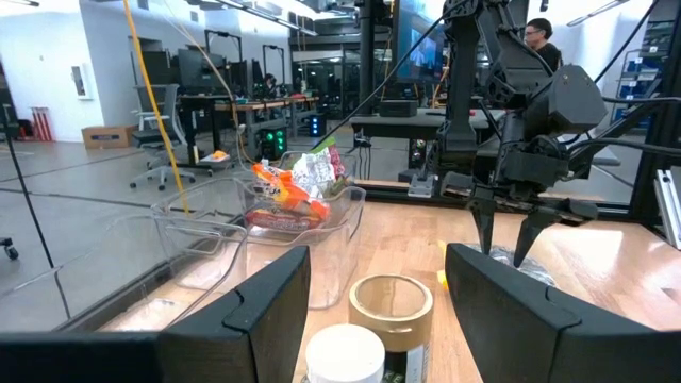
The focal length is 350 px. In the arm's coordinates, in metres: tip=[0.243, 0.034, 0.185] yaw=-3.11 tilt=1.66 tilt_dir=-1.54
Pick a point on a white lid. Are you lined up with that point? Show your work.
White lid: at (346, 350)
Spot straight below the gripper: below the image
Gap right in the image ≈ -0.009 m
Gap up in the image ≈ 0.060 m
Image right, in the arm's axes = (cos(yaw), sin(yaw)) = (cos(-3.11), sin(-3.11)) = (-1.000, -0.032)
Image up, in the arm's axes = (-sin(yaw), cos(yaw)) = (0.032, -1.000)
Move = gap right × image right + gap up × image up = -0.009 × (-1.000, -0.032) + 0.060 × (0.032, -1.000) = (0.011, -0.060) m
Target = tip + move = (0.243, 0.034) + (0.011, -0.060) = (0.254, -0.026) m
Length of the move = √(0.011² + (-0.060)²) = 0.061 m
Lined up (within 0.02 m)? 0.061 ≥ 0.02, so no
